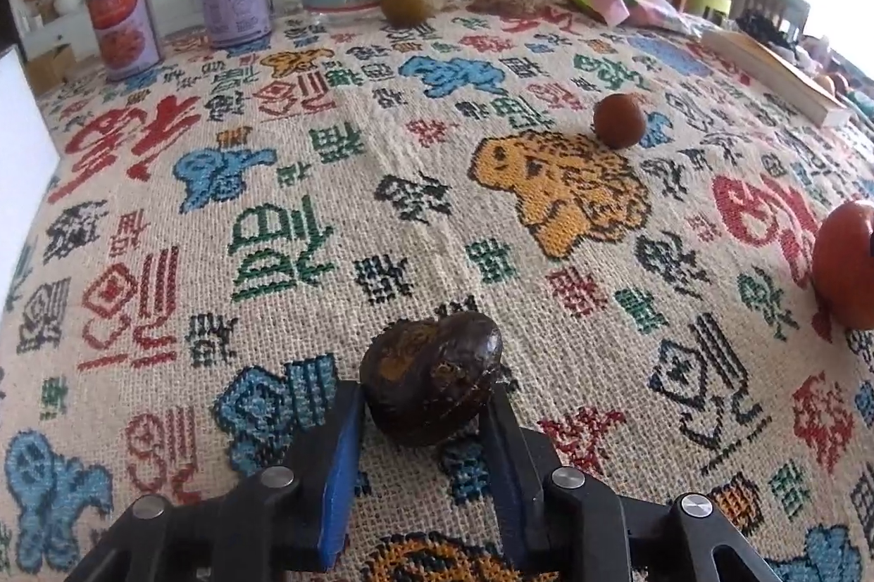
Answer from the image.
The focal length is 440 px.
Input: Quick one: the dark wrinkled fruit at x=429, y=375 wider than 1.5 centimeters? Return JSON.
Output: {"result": true}
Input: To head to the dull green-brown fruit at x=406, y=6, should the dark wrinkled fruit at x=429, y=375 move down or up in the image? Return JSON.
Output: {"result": "up"}
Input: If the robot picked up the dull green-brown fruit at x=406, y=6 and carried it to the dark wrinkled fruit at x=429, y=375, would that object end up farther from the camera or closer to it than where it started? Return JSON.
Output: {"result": "closer"}
